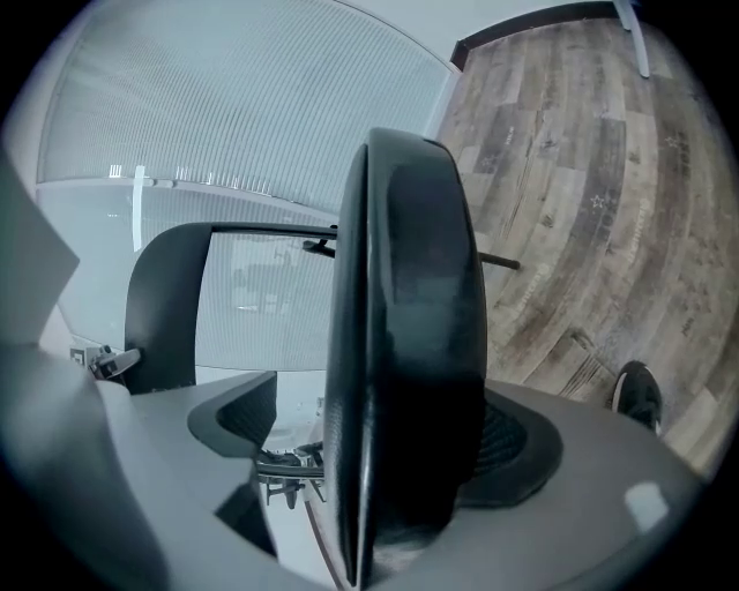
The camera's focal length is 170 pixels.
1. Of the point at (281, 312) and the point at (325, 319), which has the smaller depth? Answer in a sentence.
That would be the point at (281, 312).
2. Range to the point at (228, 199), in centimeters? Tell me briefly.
About 57.8 centimetres from the camera.
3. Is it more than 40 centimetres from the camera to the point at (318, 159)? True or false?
True.
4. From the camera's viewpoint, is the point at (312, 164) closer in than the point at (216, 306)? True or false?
True.
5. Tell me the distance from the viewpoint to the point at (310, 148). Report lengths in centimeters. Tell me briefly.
Roughly 59.5 centimetres.
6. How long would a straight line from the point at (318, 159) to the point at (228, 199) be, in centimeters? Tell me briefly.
Approximately 42.5 centimetres.
